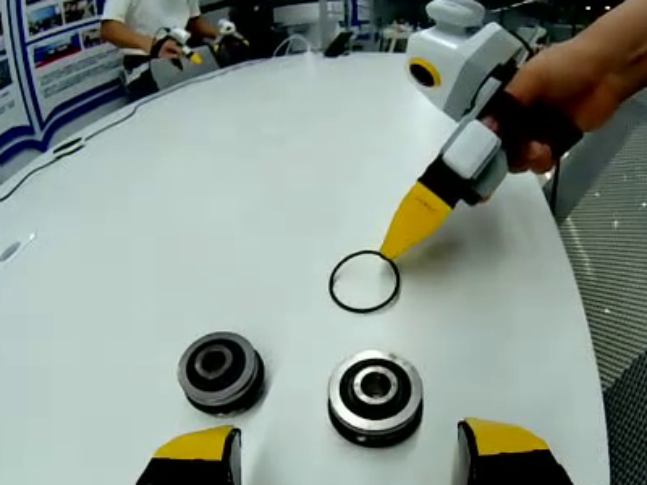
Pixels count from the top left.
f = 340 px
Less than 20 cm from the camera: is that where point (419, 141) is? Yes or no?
no
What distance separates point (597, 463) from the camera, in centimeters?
9.7
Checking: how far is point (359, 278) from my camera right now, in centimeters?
21.8
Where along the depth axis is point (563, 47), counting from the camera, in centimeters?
16.3
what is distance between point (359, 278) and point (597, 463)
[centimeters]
17.9
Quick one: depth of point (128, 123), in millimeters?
729
